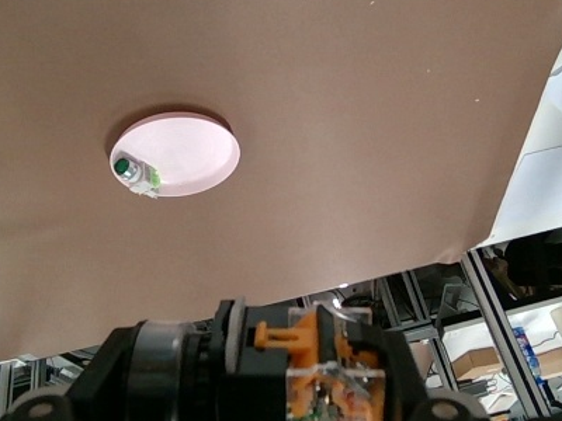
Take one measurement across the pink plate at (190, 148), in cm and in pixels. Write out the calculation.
Real span ≈ 18.0 cm
Edge pixels: (111, 154), (239, 154)
Span in pixels = 239 − 111 = 128 px
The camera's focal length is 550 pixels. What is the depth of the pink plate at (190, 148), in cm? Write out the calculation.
Depth = focal length × real span ÷ span in pixels = 550 × 18.0 ÷ 128 = 77.3 cm
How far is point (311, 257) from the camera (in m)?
1.171
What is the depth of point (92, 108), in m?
0.690
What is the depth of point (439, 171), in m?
0.999
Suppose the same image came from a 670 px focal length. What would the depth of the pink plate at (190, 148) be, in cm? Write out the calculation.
Depth = focal length × real span ÷ span in pixels = 670 × 18.0 ÷ 128 = 94.2 cm
